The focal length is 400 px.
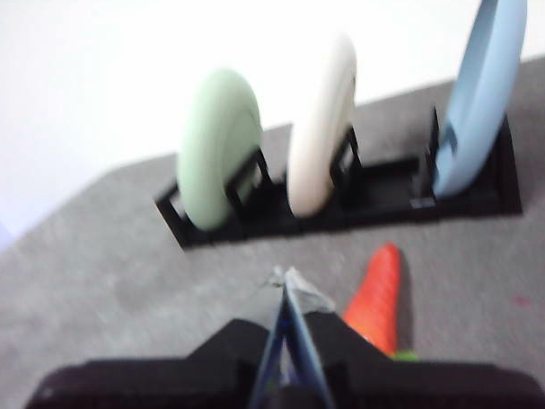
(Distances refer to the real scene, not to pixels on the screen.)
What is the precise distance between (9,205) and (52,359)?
98.8 centimetres

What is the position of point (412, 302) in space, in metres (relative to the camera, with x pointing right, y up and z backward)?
(0.112, -0.079, -0.322)

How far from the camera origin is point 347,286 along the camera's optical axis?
36.7cm

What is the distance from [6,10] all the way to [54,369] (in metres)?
0.87

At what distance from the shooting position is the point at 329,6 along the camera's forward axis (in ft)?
2.34

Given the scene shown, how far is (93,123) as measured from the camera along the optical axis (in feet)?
3.38

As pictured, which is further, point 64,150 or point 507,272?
point 64,150

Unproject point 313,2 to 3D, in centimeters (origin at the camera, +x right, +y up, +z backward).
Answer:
(7.4, 35.9, -71.9)

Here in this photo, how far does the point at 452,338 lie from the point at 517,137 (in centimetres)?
30.1

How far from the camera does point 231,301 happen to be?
0.41 m

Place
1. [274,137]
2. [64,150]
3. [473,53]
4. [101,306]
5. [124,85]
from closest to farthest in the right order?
[473,53] → [101,306] → [274,137] → [124,85] → [64,150]

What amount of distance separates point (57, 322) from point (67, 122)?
68.8 cm

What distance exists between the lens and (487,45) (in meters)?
0.28

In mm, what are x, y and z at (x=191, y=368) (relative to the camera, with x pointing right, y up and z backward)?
(-11, -23, -57)

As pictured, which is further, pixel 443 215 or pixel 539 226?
pixel 443 215

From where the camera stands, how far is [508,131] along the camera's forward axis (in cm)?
33.3

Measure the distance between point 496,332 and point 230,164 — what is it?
1.057ft

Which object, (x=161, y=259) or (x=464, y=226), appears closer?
(x=464, y=226)

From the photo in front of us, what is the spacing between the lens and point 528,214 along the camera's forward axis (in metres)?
0.35

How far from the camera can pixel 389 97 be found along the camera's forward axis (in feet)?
2.48

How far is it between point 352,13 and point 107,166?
2.398ft

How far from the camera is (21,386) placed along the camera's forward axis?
427mm

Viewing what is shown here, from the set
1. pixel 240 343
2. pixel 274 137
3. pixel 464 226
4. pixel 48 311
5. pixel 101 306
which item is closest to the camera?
pixel 240 343
